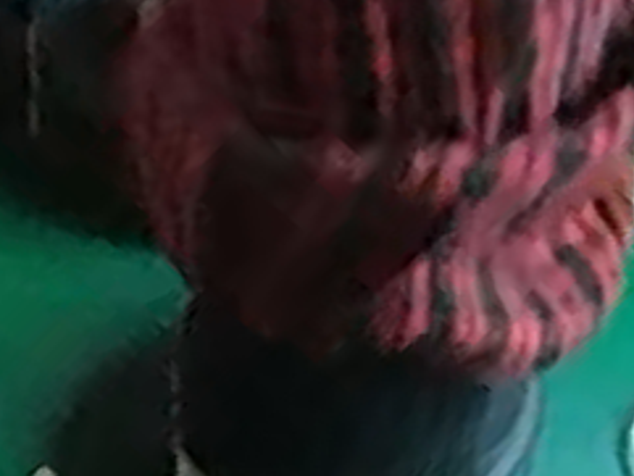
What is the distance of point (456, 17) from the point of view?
0.956ft

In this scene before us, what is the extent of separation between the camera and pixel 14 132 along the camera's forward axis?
2.242 ft

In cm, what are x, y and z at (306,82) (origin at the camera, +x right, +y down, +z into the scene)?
(-0.2, -2.6, 30.2)

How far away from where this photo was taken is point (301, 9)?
0.296m

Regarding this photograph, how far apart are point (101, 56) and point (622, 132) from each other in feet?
1.301

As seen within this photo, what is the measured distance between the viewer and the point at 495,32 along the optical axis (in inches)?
11.57

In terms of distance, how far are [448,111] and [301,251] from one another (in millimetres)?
37

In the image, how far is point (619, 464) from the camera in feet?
2.118

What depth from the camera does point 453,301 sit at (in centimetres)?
31.0

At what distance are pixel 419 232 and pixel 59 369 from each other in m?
0.362

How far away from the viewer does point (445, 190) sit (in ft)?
0.977

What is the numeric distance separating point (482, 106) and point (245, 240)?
0.051m

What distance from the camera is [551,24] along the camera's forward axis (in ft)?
0.981

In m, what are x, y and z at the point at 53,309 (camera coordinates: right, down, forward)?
(-0.097, 0.026, 0.656)

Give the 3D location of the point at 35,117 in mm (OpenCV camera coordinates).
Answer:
(-108, -47, 681)

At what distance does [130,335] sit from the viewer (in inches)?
25.50
